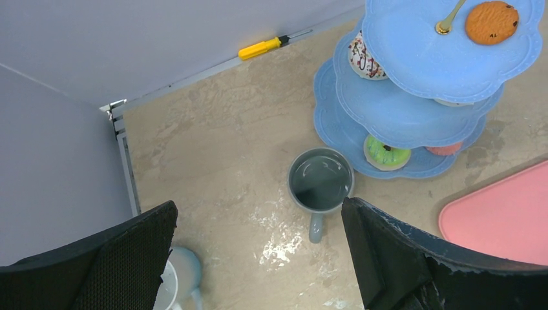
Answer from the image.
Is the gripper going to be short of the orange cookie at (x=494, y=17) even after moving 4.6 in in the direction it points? yes
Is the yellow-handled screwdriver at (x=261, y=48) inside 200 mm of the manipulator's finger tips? no
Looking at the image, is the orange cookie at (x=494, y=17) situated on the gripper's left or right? right
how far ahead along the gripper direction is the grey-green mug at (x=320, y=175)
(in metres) 0.194 m
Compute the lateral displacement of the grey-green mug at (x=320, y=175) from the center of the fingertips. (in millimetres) right: 75 mm
